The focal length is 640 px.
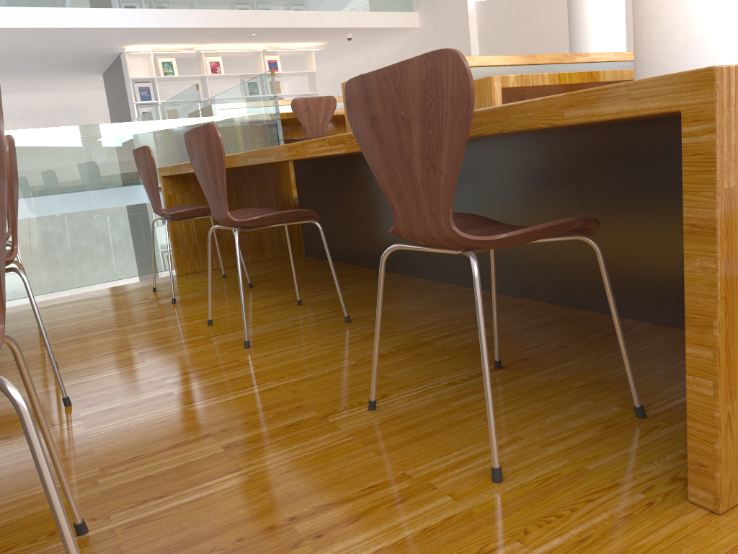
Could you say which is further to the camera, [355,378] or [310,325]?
[310,325]

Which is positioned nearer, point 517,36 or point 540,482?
point 540,482

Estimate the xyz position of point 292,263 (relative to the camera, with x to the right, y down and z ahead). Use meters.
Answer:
(-0.29, -0.05, 2.45)

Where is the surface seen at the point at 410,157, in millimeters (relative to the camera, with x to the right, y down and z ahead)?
(72, -208, 1112)

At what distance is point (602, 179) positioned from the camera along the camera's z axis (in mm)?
1843

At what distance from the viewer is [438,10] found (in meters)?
9.12

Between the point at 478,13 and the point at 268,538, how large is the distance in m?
8.74

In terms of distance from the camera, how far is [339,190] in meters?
3.28

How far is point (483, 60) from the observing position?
3.06 meters

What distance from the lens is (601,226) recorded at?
1.88 meters

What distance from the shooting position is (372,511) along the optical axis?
3.28 ft

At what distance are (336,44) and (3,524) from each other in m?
10.0

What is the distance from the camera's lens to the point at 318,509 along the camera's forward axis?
1024mm

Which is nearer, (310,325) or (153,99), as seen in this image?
(310,325)

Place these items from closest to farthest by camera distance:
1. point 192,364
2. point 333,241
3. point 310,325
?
1. point 192,364
2. point 310,325
3. point 333,241

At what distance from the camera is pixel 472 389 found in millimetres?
1452

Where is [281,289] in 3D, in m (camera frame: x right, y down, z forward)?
(-0.39, 0.06, 2.87)

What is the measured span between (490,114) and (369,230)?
1.96 meters

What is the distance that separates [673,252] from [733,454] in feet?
2.98

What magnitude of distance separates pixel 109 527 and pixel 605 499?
2.58 feet

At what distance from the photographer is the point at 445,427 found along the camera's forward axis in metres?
1.27

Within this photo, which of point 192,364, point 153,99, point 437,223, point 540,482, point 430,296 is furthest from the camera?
point 153,99

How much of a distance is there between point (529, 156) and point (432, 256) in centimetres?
71
